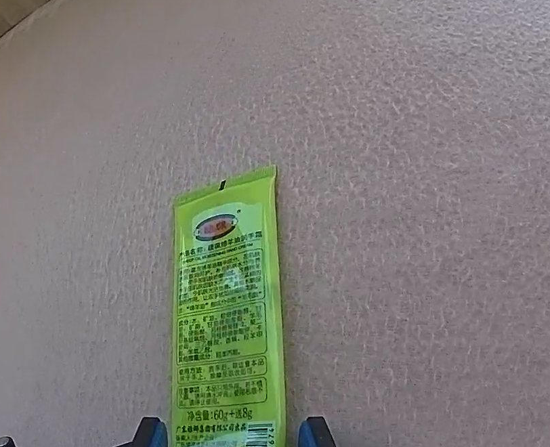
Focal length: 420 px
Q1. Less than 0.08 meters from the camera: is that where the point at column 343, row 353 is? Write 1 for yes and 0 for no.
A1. 0

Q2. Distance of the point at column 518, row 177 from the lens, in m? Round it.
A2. about 0.12 meters

